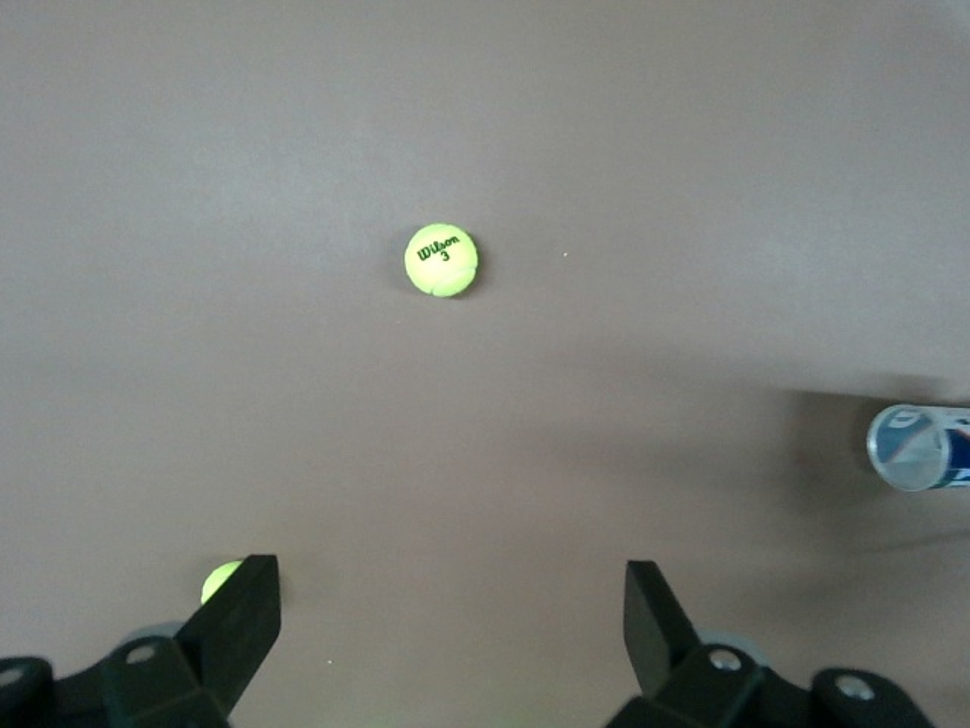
Operator: how far is the tennis ball at x=440, y=257 in front of gripper along the direction its pointing
Roughly is fine.
Robot: 39 cm.
Operator: How far should you strafe to line up with the tennis ball at x=440, y=257? Roughly is fine.
Robot: Left by 4 cm.
Operator: The tennis ball at x=440, y=257: how far above or below the gripper axis, as the wrist camera sees it? Roughly is fine.
Robot: Up by 13 cm.
